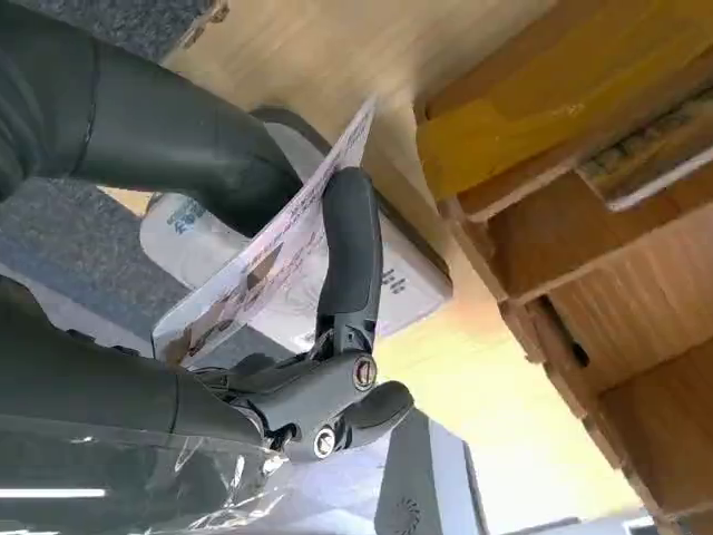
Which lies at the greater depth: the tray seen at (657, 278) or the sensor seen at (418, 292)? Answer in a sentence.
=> My answer is the sensor.
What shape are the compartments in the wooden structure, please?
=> Roughly rectangular, like open boxes
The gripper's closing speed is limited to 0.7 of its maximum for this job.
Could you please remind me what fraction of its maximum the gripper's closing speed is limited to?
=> The gripper's closing speed is limited to 0.7 of its maximum.
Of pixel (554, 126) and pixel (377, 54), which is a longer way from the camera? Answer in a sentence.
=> My answer is pixel (377, 54).
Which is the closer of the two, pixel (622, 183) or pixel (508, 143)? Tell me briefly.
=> Pixel (622, 183), it seems.
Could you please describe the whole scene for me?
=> A dark robotic hand is holding a thin, flat printed item above a pale wooden surface. A white object with rounded corners and some printing lies behind it, and a brown wooden structure with open compartments stands on the right. A speckled grey surface is visible at the upper left.
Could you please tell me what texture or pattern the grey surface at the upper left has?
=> It has a speckled, mottled grey texture.
